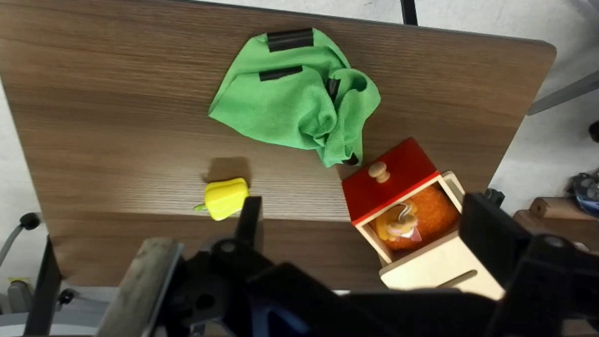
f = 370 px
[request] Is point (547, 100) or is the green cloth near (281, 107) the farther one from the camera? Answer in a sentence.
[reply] In this photo, of point (547, 100) and the green cloth near (281, 107), the more distant one is point (547, 100).
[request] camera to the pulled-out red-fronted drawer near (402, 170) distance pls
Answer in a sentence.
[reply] The distance from the camera to the pulled-out red-fronted drawer near (402, 170) comes out to 45.0 cm.
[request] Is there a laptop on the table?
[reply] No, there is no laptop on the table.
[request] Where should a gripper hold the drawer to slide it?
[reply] By its round wooden knob
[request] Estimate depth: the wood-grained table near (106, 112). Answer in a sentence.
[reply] In camera coordinates, the wood-grained table near (106, 112) has a depth of 44.1 cm.
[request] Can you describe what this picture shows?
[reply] A robot gripper is above a wood-grained table holding a crumpled green cloth with black strips, a small yellow object with a green tip, and an open red-fronted drawer with things inside.
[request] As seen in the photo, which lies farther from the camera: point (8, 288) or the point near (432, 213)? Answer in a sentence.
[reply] Of point (8, 288) and the point near (432, 213), the one with the larger depth is point (8, 288).
